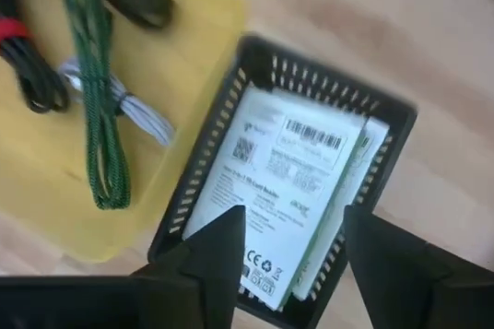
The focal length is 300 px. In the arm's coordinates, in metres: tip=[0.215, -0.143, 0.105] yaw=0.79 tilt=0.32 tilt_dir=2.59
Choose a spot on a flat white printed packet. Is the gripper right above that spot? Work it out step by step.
Flat white printed packet: pixel (280, 192)
Going straight down, the gripper lands at: (295, 193)
Offset right in the picture ≈ -0.008 m
Offset up in the picture ≈ 0.001 m
Picture right, in the arm's axes = (cos(yaw), sin(yaw)) = (cos(0.79), sin(0.79)) = (0.704, 0.710)
Picture up, in the arm's axes = (-sin(yaw), cos(yaw)) = (-0.710, 0.704)
Move = offset right * picture right + offset up * picture up = -0.008 * (0.704, 0.710) + 0.001 * (-0.710, 0.704) = (-0.006, -0.005) m
New position = tip + move = (0.215, -0.143) + (-0.006, -0.005) = (0.209, -0.148) m
Length of the move = sqrt((-0.006)^2 + (-0.005)^2) = 0.008 m
Lined up (within 0.02 m)? 0.008 < 0.02, so yes
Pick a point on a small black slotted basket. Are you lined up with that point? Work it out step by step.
Small black slotted basket: pixel (249, 52)
Going straight down, the gripper lands at: (295, 193)
Offset right in the picture ≈ -0.026 m
Offset up in the picture ≈ 0.081 m
Picture right, in the arm's axes = (cos(yaw), sin(yaw)) = (cos(0.79), sin(0.79)) = (0.704, 0.710)
Picture up, in the arm's axes = (-sin(yaw), cos(yaw)) = (-0.710, 0.704)
Move = offset right * picture right + offset up * picture up = -0.026 * (0.704, 0.710) + 0.081 * (-0.710, 0.704) = (-0.076, 0.039) m
New position = tip + move = (0.215, -0.143) + (-0.076, 0.039) = (0.139, -0.104) m
Length of the move = sqrt((-0.076)^2 + 0.039^2) = 0.085 m
Lined up (within 0.02 m)? 0.085 >= 0.02, so no
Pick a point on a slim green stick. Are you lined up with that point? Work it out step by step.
Slim green stick: pixel (96, 118)
Going straight down, the gripper lands at: (295, 193)
Offset right in the picture ≈ -0.141 m
Offset up in the picture ≈ 0.047 m
Picture right, in the arm's axes = (cos(yaw), sin(yaw)) = (cos(0.79), sin(0.79)) = (0.704, 0.710)
Picture up, in the arm's axes = (-sin(yaw), cos(yaw)) = (-0.710, 0.704)
Move = offset right * picture right + offset up * picture up = -0.141 * (0.704, 0.710) + 0.047 * (-0.710, 0.704) = (-0.133, -0.067) m
New position = tip + move = (0.215, -0.143) + (-0.133, -0.067) = (0.082, -0.210) m
Length of the move = sqrt((-0.133)^2 + (-0.067)^2) = 0.149 m
Lined up (within 0.02 m)? 0.149 >= 0.02, so no
